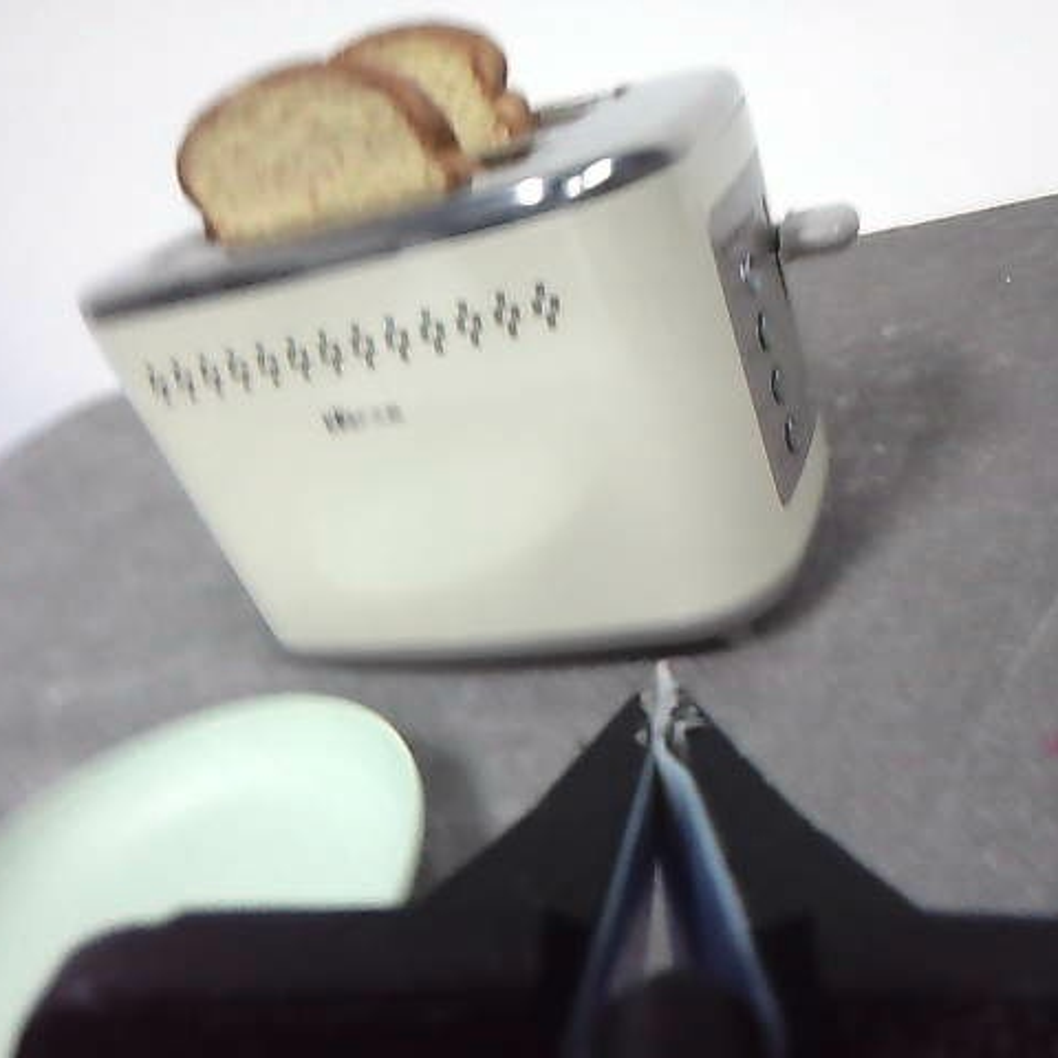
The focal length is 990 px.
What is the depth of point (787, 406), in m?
0.371
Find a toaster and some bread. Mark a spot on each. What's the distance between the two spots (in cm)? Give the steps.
Toaster: pixel (503, 417), depth ≈ 32.7 cm
Bread: pixel (318, 144), depth ≈ 33.8 cm
Gap across the image ≈ 11.3 cm
Depth gap = 33.8 - 32.7 = 1.1 cm
Straight-line distance = √(gap across the image² + depth gap²) = √(11.3² + 1.1²) = 11.4 cm
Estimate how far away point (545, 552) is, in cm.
35.7
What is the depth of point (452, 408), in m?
0.330
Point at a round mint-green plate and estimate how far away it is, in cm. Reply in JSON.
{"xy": [258, 803], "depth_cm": 37.2}
